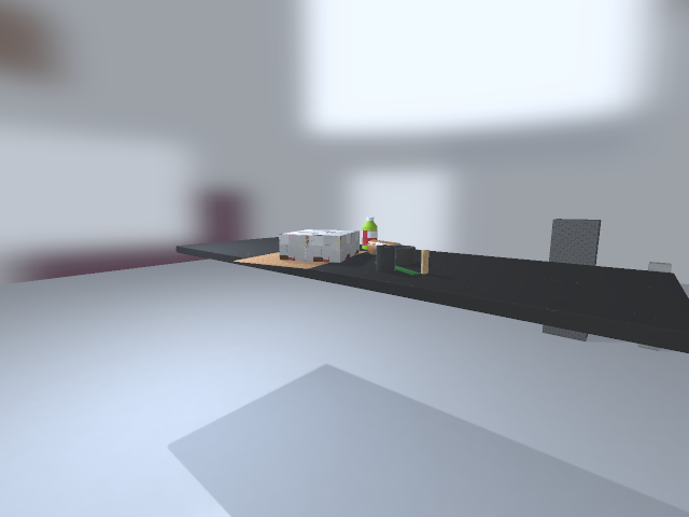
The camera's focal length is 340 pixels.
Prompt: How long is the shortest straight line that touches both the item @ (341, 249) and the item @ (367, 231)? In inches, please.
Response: 4.3 inches

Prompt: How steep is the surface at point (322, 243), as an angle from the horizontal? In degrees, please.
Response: 90°

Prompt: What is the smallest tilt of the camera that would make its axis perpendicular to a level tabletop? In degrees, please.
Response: 81°

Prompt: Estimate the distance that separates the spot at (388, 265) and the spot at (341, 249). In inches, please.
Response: 8.0 inches

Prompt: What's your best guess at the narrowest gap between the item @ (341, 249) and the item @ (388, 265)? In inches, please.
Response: 5.8 inches

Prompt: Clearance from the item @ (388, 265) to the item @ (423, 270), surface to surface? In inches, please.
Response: 2.7 inches

